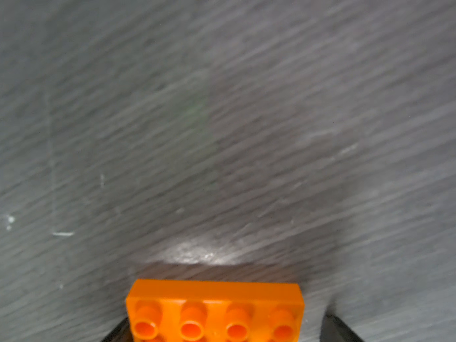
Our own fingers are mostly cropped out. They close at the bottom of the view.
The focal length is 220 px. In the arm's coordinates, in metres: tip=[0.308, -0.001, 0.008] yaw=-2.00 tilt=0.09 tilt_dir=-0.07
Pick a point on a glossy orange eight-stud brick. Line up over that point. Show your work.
Glossy orange eight-stud brick: at (215, 326)
Spot straight below the gripper: (240, 326)
Error right in the picture ~ -0.008 m
Error up in the picture ~ 0.014 m
Picture right, in the arm's axes = (cos(yaw), sin(yaw)) = (cos(-2.00), sin(-2.00)) = (-0.416, -0.909)
Picture up, in the arm's axes = (-sin(yaw), cos(yaw)) = (0.909, -0.416)
Move = error right * picture right + error up * picture up = -0.008 * (-0.416, -0.909) + 0.014 * (0.909, -0.416) = (0.016, 0.001) m
Target = tip + move = (0.308, -0.001) + (0.016, 0.001) = (0.324, 0.000) m
Distance to move = sqrt(0.016**2 + 0.001**2) = 0.016 m
Already lined up (within 0.02 m)? 0.016 < 0.02, so yes
